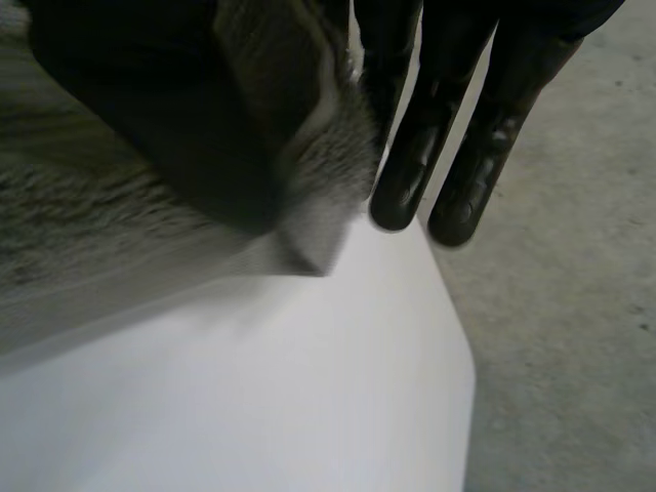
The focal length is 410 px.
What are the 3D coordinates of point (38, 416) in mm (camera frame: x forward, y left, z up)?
(109, 78, -47)

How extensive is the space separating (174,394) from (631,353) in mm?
572

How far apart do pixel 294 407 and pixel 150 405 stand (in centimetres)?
8.0

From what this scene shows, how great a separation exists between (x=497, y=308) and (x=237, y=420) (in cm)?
47.5

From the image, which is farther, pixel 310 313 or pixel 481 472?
pixel 481 472

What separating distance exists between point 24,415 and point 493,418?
0.634 m

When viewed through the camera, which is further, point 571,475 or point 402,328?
point 571,475

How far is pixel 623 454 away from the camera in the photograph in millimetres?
539

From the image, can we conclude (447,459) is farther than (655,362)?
No

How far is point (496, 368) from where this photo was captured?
0.577 meters

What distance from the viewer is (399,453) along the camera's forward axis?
282 millimetres

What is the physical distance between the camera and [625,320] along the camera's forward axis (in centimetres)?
49.4

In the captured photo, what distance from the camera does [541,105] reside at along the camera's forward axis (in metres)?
0.467

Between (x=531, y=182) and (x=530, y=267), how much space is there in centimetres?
10.9

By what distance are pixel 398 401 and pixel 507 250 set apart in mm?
309

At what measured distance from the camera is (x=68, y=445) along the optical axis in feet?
0.369

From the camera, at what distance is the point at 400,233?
461 millimetres

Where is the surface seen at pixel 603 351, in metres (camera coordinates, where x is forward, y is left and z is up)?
(0.514, -0.358, -0.139)

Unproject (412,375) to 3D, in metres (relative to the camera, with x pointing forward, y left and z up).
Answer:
(0.346, -0.076, -0.114)

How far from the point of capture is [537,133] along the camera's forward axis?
1.567 feet

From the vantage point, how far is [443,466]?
35.0 centimetres

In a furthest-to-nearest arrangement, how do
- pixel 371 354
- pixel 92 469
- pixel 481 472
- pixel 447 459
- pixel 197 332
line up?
pixel 481 472, pixel 447 459, pixel 371 354, pixel 197 332, pixel 92 469

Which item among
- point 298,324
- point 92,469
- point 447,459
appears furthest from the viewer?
point 447,459
